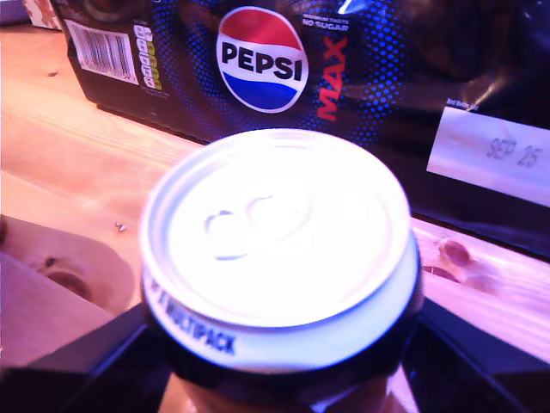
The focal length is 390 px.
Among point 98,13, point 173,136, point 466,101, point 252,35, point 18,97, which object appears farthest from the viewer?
point 18,97

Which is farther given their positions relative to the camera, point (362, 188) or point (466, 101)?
point (466, 101)

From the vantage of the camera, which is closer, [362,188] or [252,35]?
[362,188]

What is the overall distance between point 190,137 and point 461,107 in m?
0.185

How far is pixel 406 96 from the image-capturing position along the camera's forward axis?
0.184m

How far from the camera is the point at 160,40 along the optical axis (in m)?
0.242

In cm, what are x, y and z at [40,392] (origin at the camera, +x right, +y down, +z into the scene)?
(-3.9, 3.0, 6.3)

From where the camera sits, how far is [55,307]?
7.77 inches

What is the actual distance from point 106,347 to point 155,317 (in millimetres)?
16

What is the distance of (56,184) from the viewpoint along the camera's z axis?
26.3 centimetres

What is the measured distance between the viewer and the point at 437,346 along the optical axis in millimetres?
96

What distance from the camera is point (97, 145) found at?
11.49 inches

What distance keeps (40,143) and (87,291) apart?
15.7cm

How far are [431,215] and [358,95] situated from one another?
0.079 m

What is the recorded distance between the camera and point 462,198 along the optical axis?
0.200 m

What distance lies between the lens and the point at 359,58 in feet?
0.608

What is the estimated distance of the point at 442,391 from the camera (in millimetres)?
95

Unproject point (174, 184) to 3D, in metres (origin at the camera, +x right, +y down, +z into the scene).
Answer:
(-0.026, -0.006, 0.093)

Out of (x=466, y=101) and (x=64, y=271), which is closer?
(x=466, y=101)

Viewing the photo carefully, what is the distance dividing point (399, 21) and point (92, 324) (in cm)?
19.9

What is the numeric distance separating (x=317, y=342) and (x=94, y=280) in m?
0.173

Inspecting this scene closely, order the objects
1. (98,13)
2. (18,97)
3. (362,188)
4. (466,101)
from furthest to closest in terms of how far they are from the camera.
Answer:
(18,97) → (98,13) → (466,101) → (362,188)

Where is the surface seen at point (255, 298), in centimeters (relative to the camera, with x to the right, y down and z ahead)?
(-0.5, 1.7, 7.4)
